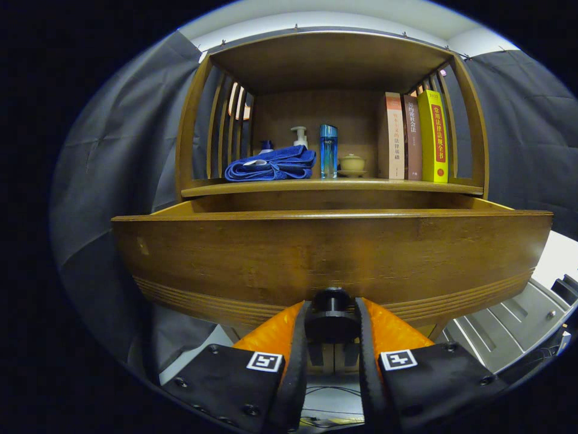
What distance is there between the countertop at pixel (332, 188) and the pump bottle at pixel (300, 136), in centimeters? That's roughly 38.0 centimeters.
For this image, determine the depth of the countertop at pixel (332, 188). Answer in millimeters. Somewhere near 270 millimeters.
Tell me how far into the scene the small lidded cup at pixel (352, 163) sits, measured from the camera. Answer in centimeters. I'd say 50.5 centimeters.
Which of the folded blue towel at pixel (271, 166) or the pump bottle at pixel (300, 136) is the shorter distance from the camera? The folded blue towel is the nearer one.
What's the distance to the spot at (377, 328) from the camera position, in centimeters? The camera is 8.9 centimeters from the spot at (377, 328).
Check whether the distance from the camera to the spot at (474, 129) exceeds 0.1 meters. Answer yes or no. yes
